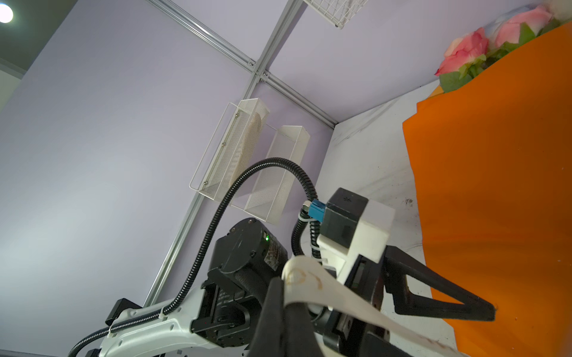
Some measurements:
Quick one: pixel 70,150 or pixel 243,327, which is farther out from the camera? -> pixel 70,150
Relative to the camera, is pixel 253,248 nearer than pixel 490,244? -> Yes.
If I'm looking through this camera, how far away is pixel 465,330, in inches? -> 10.5
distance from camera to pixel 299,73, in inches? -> 28.4
